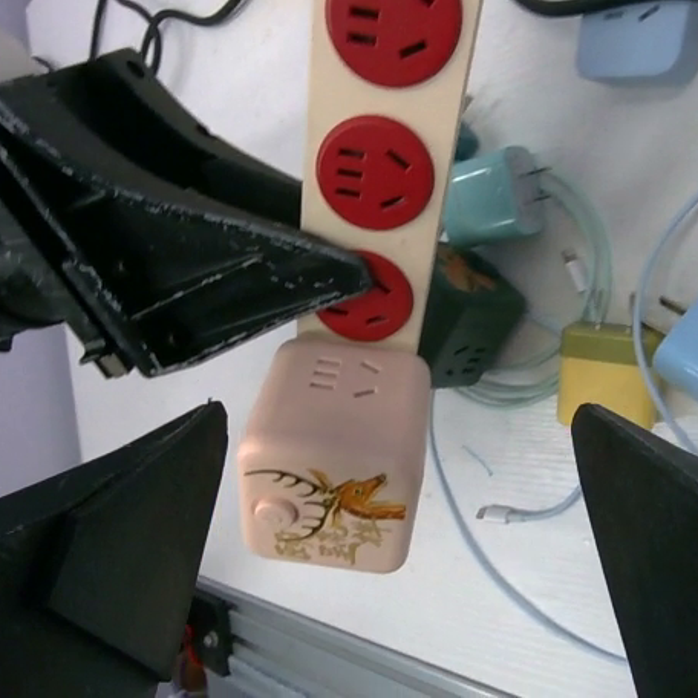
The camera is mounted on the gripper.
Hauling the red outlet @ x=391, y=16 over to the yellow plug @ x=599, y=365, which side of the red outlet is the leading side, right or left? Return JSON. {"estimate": "right"}
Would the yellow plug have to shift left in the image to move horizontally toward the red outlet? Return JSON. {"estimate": "yes"}
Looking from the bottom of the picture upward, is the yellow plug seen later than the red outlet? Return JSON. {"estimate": "no"}
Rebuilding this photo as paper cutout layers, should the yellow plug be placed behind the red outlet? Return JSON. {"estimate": "yes"}
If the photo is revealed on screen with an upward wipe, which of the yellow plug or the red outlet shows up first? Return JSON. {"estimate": "the yellow plug"}
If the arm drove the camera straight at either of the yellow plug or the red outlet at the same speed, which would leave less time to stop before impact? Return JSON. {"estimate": "the red outlet"}
